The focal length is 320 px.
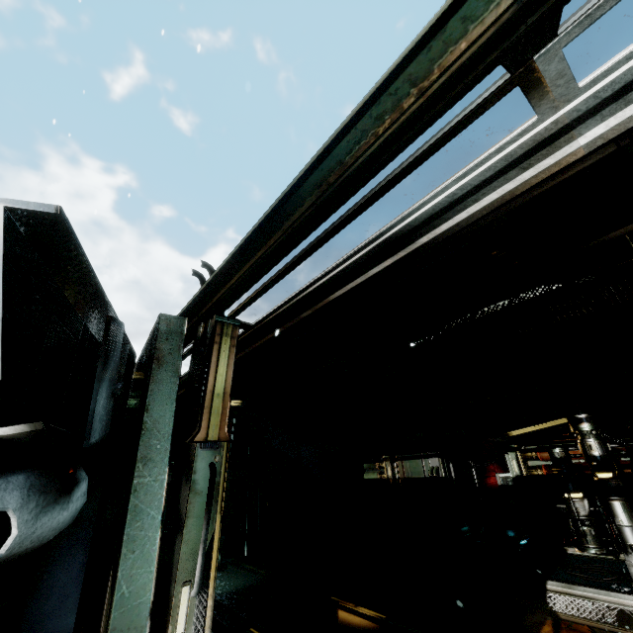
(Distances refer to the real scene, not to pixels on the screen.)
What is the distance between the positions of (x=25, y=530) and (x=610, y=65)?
3280mm

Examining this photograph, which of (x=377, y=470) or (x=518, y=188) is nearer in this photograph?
(x=518, y=188)

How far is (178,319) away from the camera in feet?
5.94

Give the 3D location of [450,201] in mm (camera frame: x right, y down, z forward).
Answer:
(1004, -863, 2371)

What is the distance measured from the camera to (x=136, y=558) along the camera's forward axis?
1.32 m

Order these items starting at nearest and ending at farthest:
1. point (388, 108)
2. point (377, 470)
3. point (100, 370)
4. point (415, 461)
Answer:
point (388, 108) < point (100, 370) < point (415, 461) < point (377, 470)

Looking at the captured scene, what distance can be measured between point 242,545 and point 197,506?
34.2 ft

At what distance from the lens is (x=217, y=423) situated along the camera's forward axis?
5.12 feet

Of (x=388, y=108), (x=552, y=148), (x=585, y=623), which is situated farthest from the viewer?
(x=585, y=623)

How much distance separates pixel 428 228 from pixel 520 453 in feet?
23.6

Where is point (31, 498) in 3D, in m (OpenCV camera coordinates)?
(-1.05, 0.67, 1.17)

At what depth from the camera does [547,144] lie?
6.51ft

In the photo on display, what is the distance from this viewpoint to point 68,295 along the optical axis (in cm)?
151

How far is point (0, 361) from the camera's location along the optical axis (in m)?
1.08

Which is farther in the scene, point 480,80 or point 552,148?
point 552,148

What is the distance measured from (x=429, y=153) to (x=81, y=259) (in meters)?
1.97

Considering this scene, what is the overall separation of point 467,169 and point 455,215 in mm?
440

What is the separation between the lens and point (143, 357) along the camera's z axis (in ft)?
6.67

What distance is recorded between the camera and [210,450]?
1520 millimetres

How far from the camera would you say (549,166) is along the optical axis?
7.02 ft

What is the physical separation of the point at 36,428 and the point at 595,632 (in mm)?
6961

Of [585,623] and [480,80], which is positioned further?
[585,623]

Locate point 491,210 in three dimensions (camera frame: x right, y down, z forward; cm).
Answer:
(137, -83, 248)
